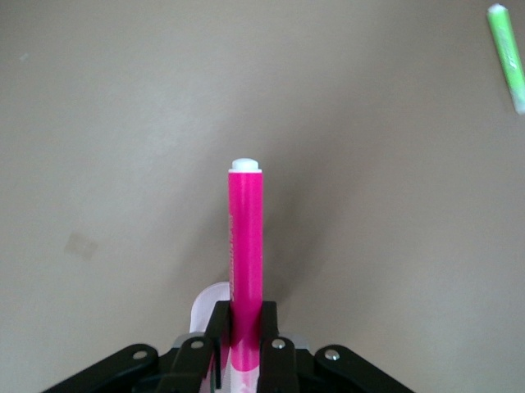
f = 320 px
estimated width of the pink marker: 1.4 centimetres
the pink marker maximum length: 9.5 centimetres
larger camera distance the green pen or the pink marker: the green pen
